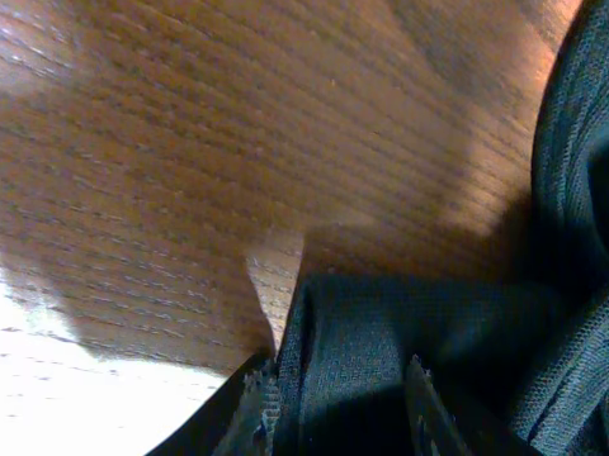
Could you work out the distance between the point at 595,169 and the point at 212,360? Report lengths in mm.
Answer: 103
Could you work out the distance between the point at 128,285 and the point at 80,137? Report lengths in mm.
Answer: 28
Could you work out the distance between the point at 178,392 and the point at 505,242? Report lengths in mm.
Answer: 88
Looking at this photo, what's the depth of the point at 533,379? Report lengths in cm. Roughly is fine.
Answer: 9
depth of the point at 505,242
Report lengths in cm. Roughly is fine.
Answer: 10
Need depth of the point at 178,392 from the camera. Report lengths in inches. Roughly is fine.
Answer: 4
